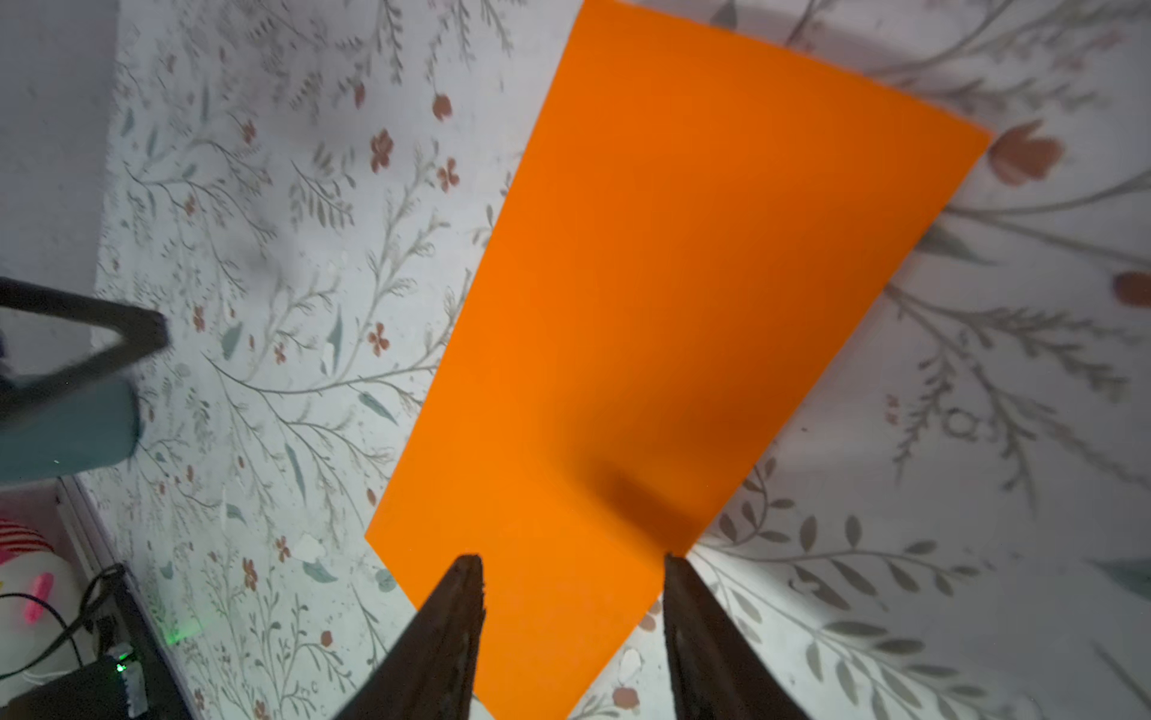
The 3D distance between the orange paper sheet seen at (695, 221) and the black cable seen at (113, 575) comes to 544 mm.
